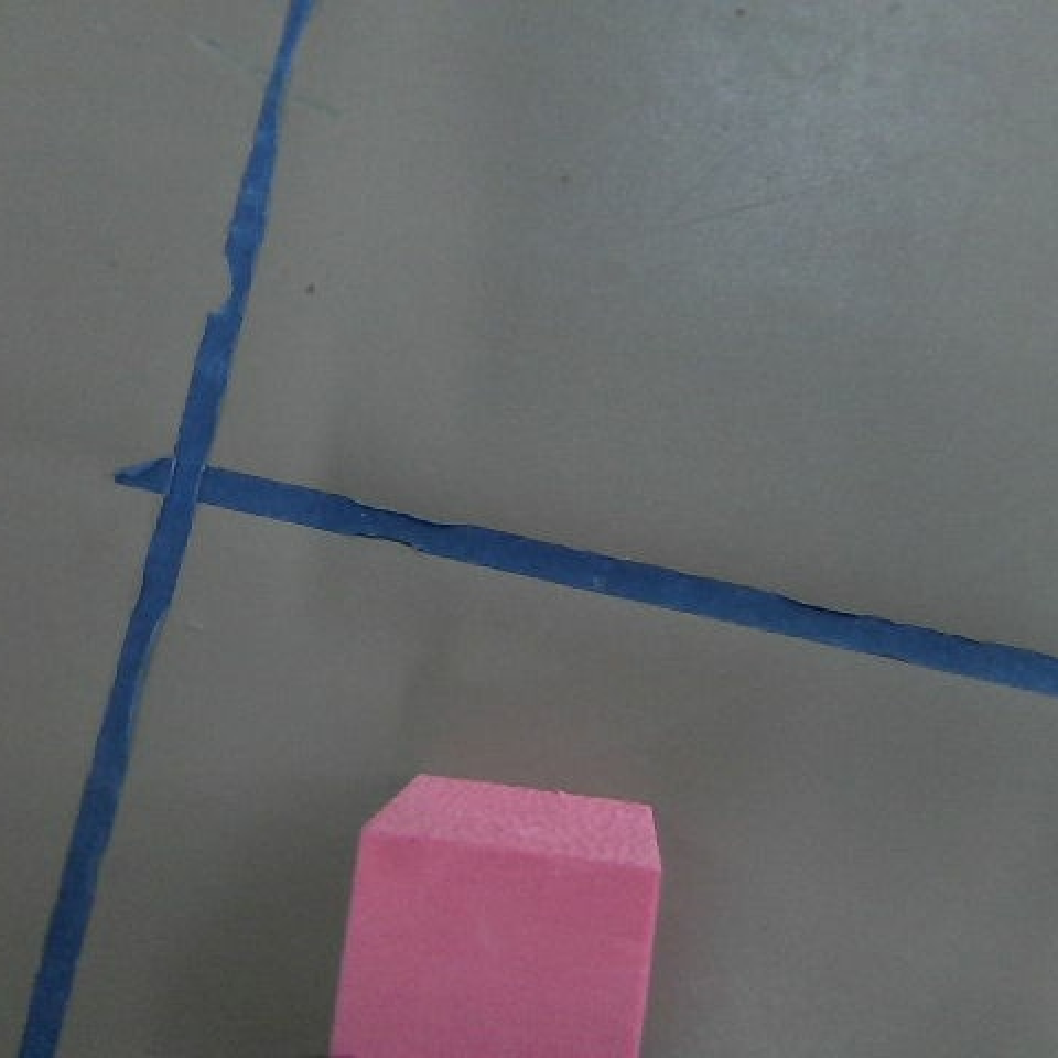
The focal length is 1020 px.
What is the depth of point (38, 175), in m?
0.28
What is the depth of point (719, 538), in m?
0.27
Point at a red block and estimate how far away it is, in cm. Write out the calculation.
Position in the image: (503, 915)
Endpoints: (348, 911), (652, 947)
Apparent size = √((652 − 348)² + (947 − 911)²) = 306 px
Actual size ≈ 5.9 cm
Depth = focal length × actual size / apparent size = 1020 × 5.9 / 306 = 19.7 cm
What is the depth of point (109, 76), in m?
0.28
